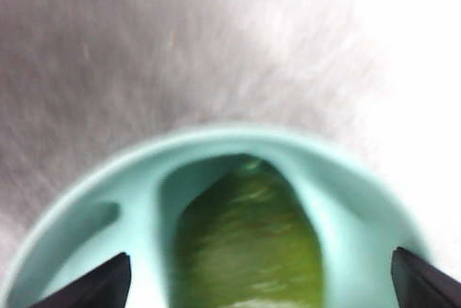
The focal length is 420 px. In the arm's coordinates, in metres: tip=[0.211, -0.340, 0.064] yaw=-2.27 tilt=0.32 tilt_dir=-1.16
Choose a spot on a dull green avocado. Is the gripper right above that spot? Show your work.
Dull green avocado: at (247, 287)
Going straight down, the gripper lands at: (264, 256)
Gap right in the picture ≈ -0.005 m
Gap up in the picture ≈ -0.009 m
Picture right, in the arm's axes = (cos(yaw), sin(yaw)) = (cos(-2.27), sin(-2.27)) = (-0.644, -0.765)
Picture up, in the arm's axes = (-sin(yaw), cos(yaw)) = (0.765, -0.644)
Move = gap right * picture right + gap up * picture up = -0.005 * (-0.644, -0.765) + (-0.009) * (0.765, -0.644) = (-0.004, 0.010) m
New position = tip + move = (0.211, -0.340) + (-0.004, 0.010) = (0.207, -0.330) m
Distance to move = sqrt((-0.004)^2 + 0.010^2) = 0.011 m
Lined up (within 0.02 m)? 0.011 < 0.02, so yes
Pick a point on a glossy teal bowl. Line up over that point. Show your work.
Glossy teal bowl: at (123, 208)
Going straight down, the gripper lands at: (264, 256)
Gap right in the picture ≈ -0.047 m
Gap up in the picture ≈ 0.009 m
Picture right, in the arm's axes = (cos(yaw), sin(yaw)) = (cos(-2.27), sin(-2.27)) = (-0.644, -0.765)
Picture up, in the arm's axes = (-sin(yaw), cos(yaw)) = (0.765, -0.644)
Move = gap right * picture right + gap up * picture up = -0.047 * (-0.644, -0.765) + 0.009 * (0.765, -0.644) = (0.037, 0.030) m
New position = tip + move = (0.211, -0.340) + (0.037, 0.030) = (0.248, -0.310) m
Distance to move = sqrt(0.037^2 + 0.030^2) = 0.048 m
Lined up before the move (within 0.02 m)? 0.048 >= 0.02, so no
